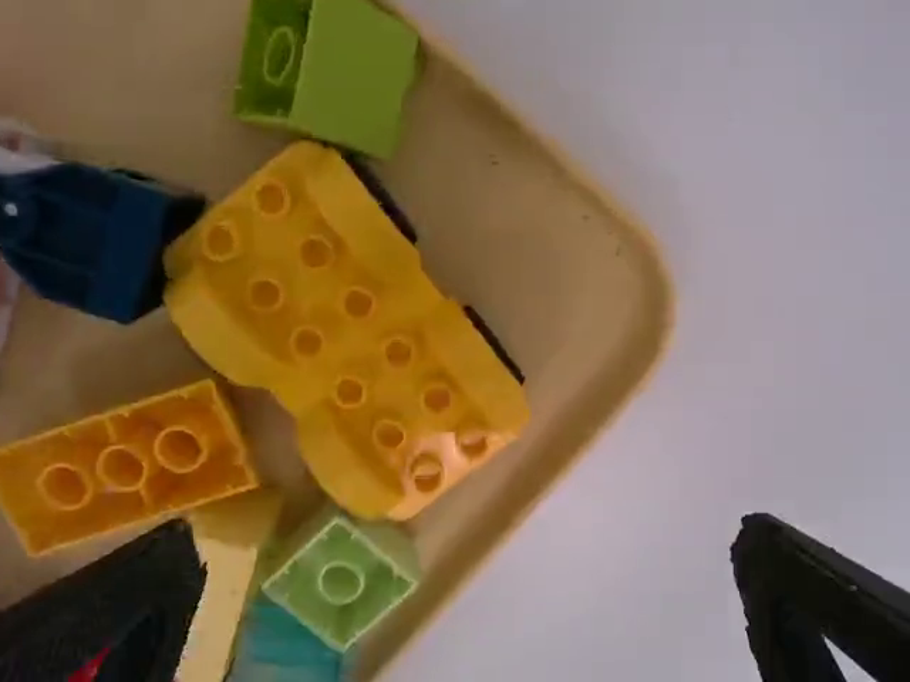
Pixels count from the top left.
In the wrist cam view, is the tray @ [651, 277] up or down from where the gripper points, and by how much?
up: 0.7in
The tray @ [651, 277], relative to the gripper: left side or right side?
right
Along the line the hand is pointing, how far ahead of the fingertips does the tray @ [651, 277] lie?
3.4in
